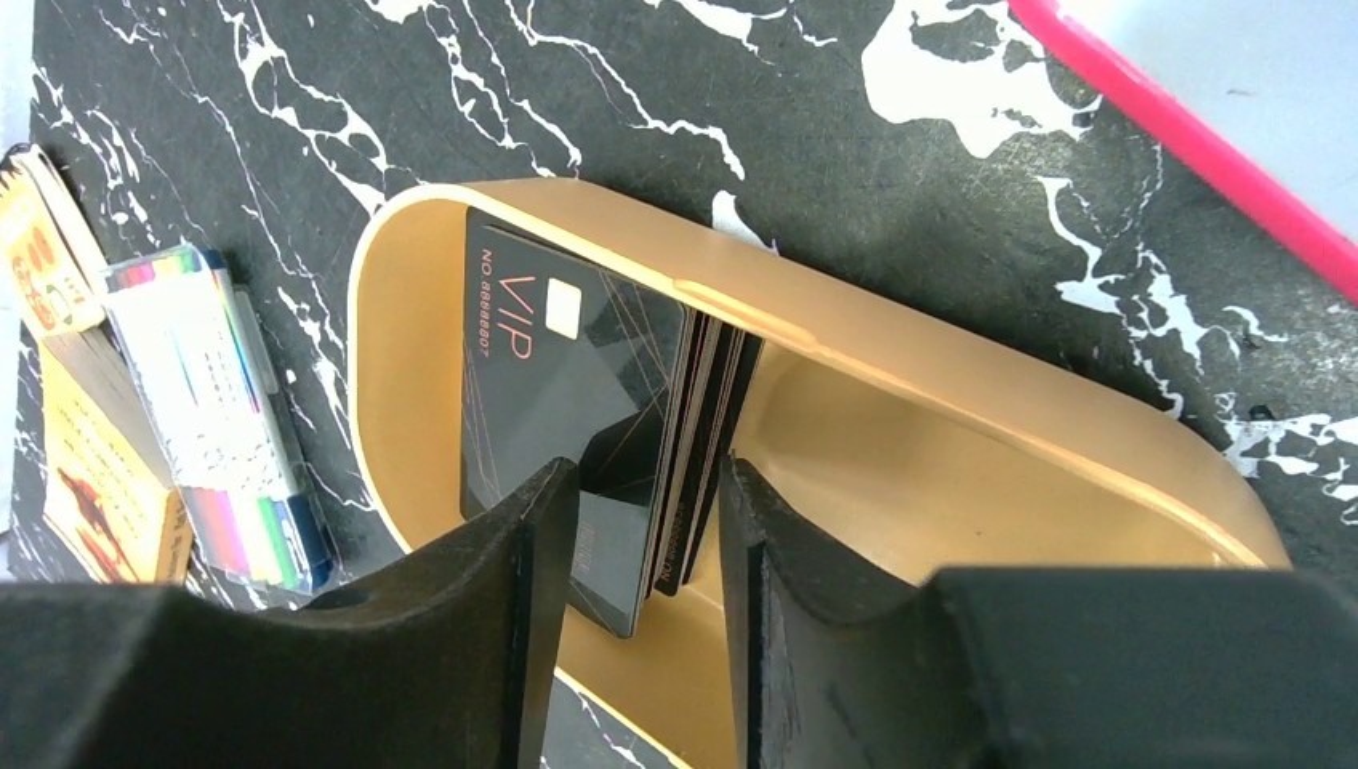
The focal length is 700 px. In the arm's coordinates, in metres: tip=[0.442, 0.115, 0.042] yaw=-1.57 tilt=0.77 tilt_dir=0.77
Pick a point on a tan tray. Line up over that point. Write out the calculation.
Tan tray: at (950, 452)
Where the gripper would land: (643, 473)
Gap right in the picture ≈ 0.057 m
Gap up in the picture ≈ 0.010 m
Picture right, in the arm's axes = (cos(yaw), sin(yaw)) = (cos(-1.57), sin(-1.57)) = (0.001, -1.000)
Picture up, in the arm's axes = (-sin(yaw), cos(yaw)) = (1.000, 0.001)
Move = gap right * picture right + gap up * picture up = 0.057 * (0.001, -1.000) + 0.010 * (1.000, 0.001) = (0.010, -0.057) m
Target = tip + move = (0.442, 0.115) + (0.010, -0.057) = (0.452, 0.058) m
Length of the move = sqrt(0.010^2 + (-0.057)^2) = 0.058 m
Lined up before the move (within 0.02 m)? 0.058 >= 0.02, so no
